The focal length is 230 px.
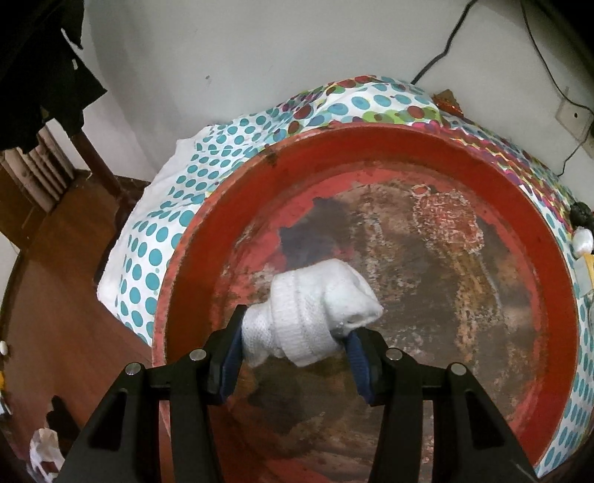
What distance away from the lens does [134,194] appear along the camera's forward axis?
2.581 feet

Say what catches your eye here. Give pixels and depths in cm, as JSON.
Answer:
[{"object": "rolled white knit sock", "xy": [316, 316], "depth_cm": 8.7}]

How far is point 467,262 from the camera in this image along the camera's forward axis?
0.144 m

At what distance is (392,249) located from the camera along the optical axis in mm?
153

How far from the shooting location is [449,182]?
0.598ft

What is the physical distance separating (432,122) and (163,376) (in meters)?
0.352

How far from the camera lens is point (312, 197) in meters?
0.176

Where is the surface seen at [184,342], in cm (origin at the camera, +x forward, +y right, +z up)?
(10.6, -6.0, -4.8)

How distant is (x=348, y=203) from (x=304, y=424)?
0.512ft

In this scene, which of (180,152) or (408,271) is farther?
(180,152)

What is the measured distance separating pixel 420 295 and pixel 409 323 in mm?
21

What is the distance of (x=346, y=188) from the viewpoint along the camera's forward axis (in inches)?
7.10

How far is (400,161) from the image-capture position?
190 millimetres

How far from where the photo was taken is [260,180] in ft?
0.502

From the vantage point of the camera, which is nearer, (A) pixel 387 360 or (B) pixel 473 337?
(A) pixel 387 360

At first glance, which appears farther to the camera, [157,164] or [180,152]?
[157,164]

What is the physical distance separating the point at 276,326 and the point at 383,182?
0.157m

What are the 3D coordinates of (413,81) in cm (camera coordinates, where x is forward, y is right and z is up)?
(27.4, 20.3, 29.4)
